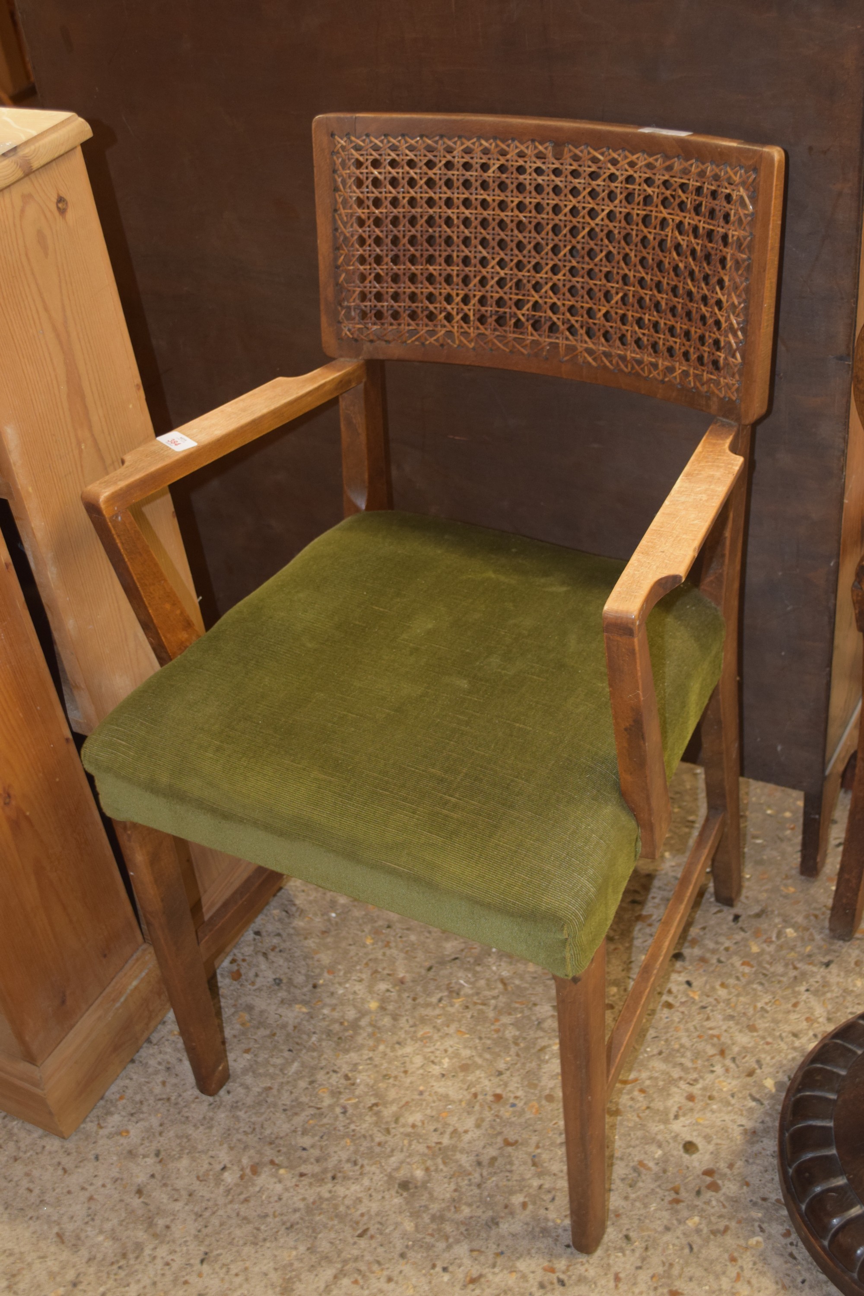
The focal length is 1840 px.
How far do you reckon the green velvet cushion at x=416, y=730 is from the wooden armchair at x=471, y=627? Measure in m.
approximately 0.15 m
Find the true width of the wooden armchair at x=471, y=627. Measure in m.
approximately 0.58 m
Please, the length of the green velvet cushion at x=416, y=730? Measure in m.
approximately 0.50 m
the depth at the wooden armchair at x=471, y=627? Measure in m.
approximately 1.65 m
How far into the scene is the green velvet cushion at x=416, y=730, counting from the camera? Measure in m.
approximately 1.54 m
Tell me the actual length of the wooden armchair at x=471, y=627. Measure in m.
approximately 0.91 m
